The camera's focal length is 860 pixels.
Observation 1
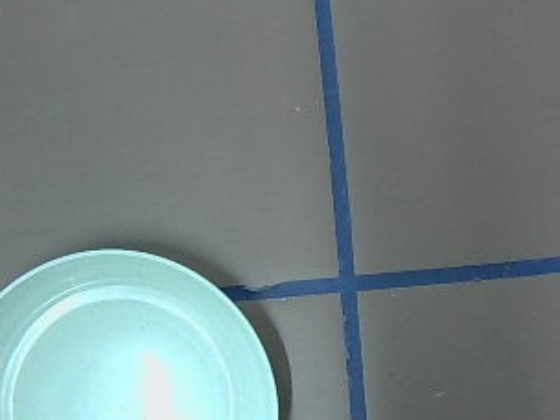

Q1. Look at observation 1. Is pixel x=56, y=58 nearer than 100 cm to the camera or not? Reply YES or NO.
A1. YES.

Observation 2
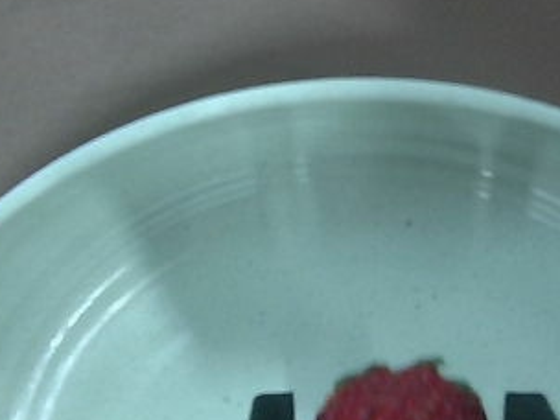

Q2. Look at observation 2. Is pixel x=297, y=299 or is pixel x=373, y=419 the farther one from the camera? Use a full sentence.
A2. Of pixel x=297, y=299 and pixel x=373, y=419, the more distant from the viewpoint is pixel x=297, y=299.

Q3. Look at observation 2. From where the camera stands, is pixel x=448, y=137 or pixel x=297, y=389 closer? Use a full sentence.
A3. Looking at pixel x=448, y=137 and pixel x=297, y=389, the camera sits closer to pixel x=448, y=137.

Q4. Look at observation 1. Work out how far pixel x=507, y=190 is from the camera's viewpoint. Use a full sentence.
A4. The depth of pixel x=507, y=190 is 52.8 cm.

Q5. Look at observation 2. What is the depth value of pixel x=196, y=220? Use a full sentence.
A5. Along the camera's viewing axis, pixel x=196, y=220 is 15.9 cm out.

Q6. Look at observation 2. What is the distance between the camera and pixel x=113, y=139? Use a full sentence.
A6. Pixel x=113, y=139 appears at a camera distance of 13.8 cm.

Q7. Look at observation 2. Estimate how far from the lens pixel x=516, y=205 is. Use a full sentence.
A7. Relative to the camera, pixel x=516, y=205 sits at a depth of 15.2 cm.

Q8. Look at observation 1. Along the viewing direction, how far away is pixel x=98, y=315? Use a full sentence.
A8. The distance between the camera and pixel x=98, y=315 comes out to 53.7 cm.

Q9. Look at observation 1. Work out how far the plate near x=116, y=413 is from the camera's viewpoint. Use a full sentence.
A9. The plate near x=116, y=413 has a depth from the camera of 53.4 cm.

